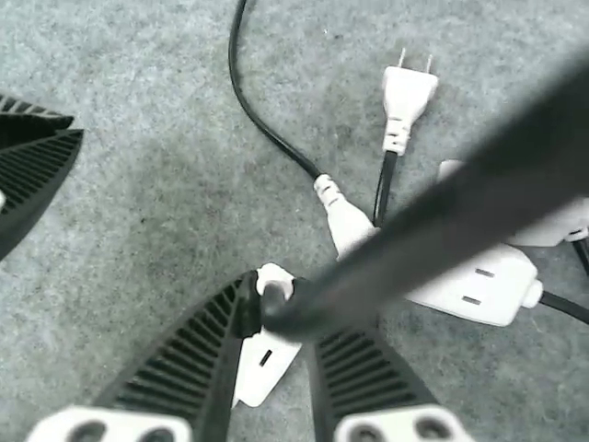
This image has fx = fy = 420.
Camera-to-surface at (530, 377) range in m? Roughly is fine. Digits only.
0.17
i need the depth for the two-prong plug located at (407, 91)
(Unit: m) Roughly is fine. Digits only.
0.19
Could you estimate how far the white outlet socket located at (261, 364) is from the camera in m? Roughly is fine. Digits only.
0.17
